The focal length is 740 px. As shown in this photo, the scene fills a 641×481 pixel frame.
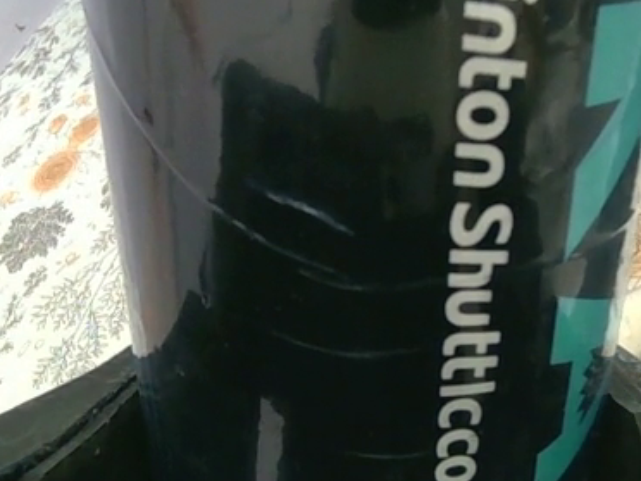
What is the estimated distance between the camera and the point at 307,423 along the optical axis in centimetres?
7.5

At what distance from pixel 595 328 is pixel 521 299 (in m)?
0.014

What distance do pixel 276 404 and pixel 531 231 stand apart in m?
0.031

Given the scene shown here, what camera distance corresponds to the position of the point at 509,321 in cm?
7.0

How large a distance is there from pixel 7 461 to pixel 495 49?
0.210 feet

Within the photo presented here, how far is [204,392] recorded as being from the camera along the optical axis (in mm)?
80

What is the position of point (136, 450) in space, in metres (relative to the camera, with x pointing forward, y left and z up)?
(0.106, 0.025, -0.029)

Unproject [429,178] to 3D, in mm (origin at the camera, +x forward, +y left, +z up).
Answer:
(63, -9, 5)

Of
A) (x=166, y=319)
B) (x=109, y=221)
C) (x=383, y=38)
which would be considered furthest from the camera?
(x=109, y=221)

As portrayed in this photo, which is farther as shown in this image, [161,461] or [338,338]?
[161,461]

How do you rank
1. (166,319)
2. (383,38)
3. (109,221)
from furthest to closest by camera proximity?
(109,221) > (166,319) > (383,38)

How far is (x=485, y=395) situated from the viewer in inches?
2.89

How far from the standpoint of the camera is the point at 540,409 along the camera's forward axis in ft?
0.253

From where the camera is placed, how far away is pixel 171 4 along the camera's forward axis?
0.062 meters

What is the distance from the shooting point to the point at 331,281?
0.068 m

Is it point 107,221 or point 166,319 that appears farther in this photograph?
point 107,221

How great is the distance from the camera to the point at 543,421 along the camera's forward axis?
0.078 m

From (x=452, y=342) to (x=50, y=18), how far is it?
743mm

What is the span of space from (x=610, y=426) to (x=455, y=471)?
0.112 ft

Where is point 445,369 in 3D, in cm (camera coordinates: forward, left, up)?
(7.1, -1.2, -1.3)

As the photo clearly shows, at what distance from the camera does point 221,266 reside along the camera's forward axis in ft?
0.234

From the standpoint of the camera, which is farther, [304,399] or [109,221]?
[109,221]
